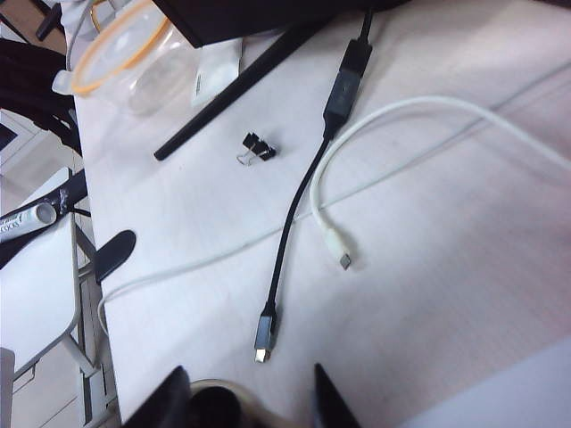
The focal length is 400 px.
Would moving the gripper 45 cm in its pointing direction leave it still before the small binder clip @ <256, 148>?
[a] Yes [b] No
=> [b] No
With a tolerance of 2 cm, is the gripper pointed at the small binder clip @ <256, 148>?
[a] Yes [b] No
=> [b] No
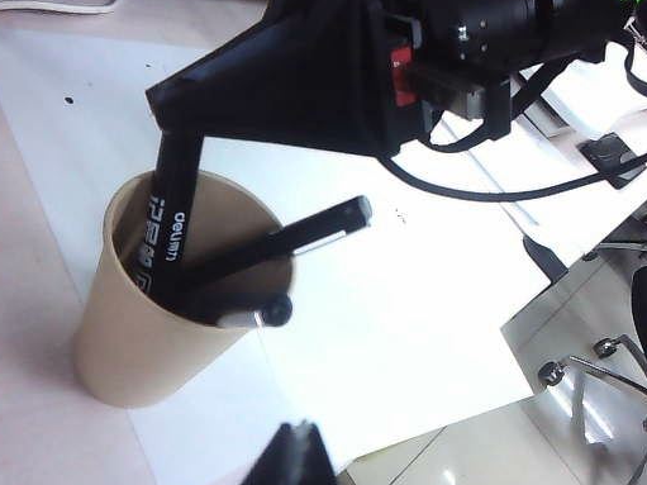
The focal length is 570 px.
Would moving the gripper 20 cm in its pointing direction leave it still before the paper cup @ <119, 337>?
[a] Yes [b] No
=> [b] No
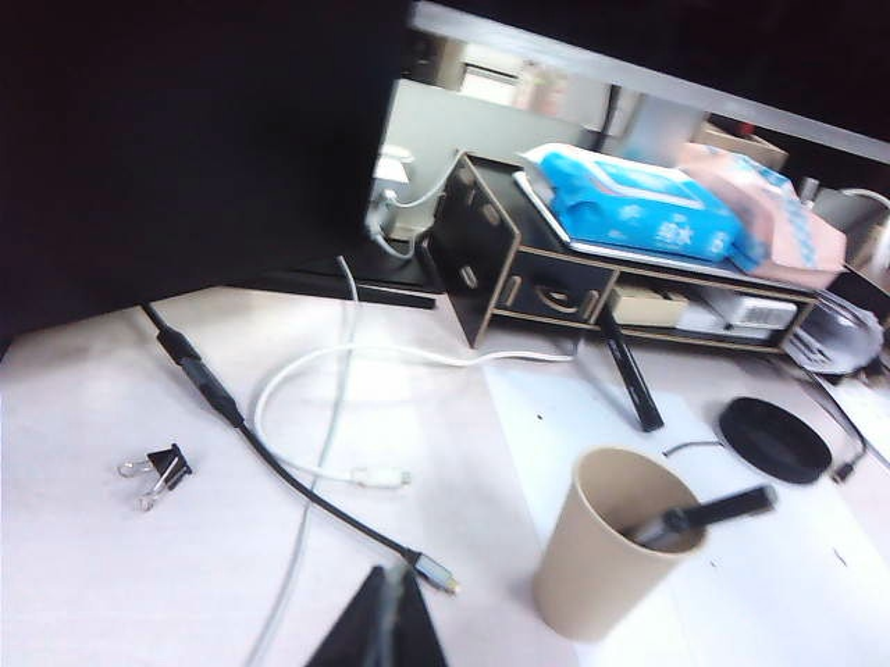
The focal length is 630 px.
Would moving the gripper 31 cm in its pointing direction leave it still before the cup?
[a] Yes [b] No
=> [b] No
